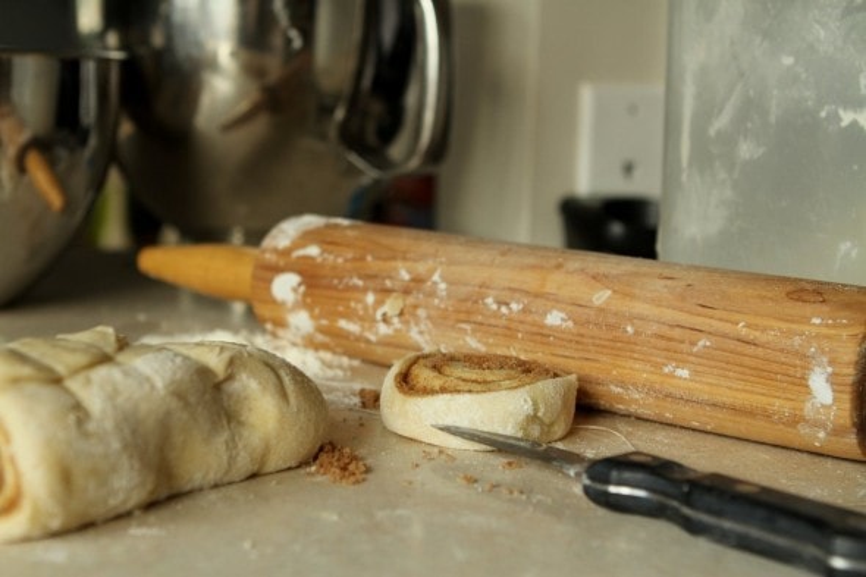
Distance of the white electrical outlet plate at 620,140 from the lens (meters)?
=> Close to 1.371 m.
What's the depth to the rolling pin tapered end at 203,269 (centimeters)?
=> About 112.1 cm from the camera.
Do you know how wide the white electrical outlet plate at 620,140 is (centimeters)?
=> 6.0 cm wide.
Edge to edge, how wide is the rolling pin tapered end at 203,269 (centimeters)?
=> It's about 2.9 cm across.
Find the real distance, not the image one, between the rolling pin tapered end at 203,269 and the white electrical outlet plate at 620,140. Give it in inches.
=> I get 15.0 in.
